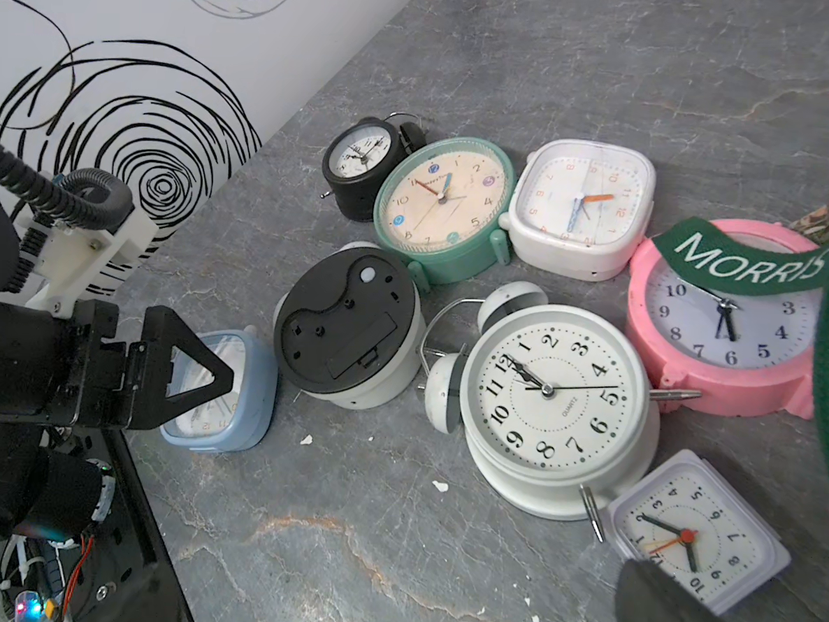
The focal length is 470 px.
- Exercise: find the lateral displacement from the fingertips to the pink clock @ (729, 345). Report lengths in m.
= 0.19 right
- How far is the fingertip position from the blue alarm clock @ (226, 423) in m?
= 0.30
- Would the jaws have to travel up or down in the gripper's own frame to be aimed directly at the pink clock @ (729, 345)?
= down
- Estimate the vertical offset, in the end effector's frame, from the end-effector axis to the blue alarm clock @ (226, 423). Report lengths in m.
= 0.14 down
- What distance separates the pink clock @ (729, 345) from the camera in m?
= 0.26
